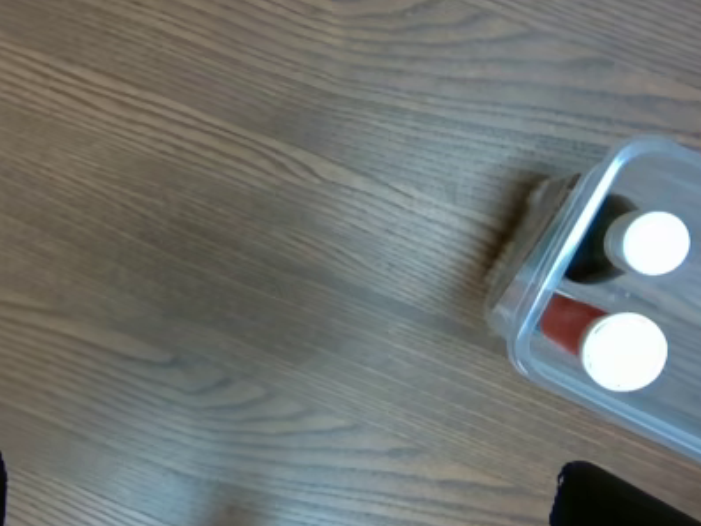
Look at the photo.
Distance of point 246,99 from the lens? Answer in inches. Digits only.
14.7

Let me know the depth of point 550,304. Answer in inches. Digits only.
12.7

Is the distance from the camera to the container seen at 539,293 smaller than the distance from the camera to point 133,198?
yes

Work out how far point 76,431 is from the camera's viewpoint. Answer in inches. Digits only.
15.2

